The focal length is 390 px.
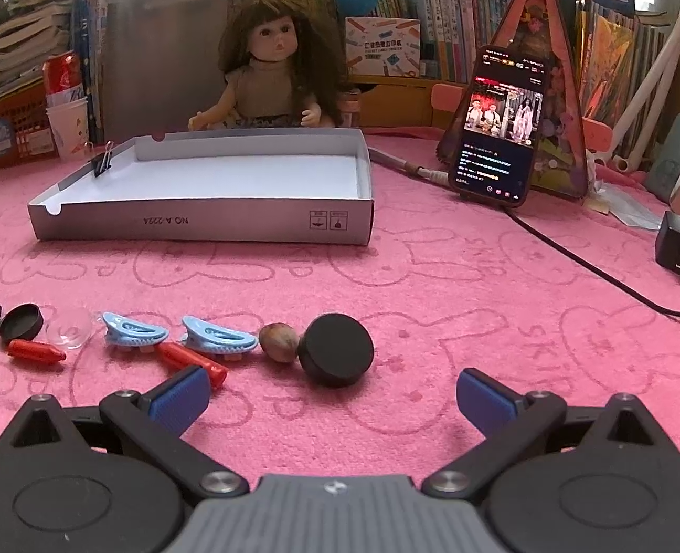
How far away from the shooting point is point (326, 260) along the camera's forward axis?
0.877 feet

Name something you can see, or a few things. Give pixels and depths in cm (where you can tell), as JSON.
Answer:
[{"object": "black puck", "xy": [336, 351], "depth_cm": 17.3}, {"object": "nut", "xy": [278, 343], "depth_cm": 17.9}, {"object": "phone", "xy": [499, 125], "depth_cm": 34.5}, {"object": "cable", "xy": [611, 279]}, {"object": "doll", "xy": [273, 77], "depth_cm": 48.1}, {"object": "charger", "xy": [677, 251]}]

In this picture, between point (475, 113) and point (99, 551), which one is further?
point (475, 113)

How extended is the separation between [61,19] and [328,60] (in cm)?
49.5

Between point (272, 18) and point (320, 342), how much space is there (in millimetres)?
446

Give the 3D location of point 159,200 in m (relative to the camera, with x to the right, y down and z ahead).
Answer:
(-0.132, -0.056, 0.262)

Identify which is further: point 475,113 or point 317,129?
point 317,129

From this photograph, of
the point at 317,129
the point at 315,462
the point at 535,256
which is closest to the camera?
the point at 315,462

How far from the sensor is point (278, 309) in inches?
8.72

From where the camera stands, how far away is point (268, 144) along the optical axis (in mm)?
459

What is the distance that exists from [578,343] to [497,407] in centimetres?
13.6

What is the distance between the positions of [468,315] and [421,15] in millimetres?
544

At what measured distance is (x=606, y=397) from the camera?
0.534 ft

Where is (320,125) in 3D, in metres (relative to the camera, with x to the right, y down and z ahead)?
(-0.026, -0.198, 0.489)

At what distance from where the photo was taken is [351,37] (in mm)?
523

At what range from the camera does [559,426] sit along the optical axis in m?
0.08

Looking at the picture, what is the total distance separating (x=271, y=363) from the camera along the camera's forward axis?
186 mm

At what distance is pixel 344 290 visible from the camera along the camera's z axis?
23.9 centimetres
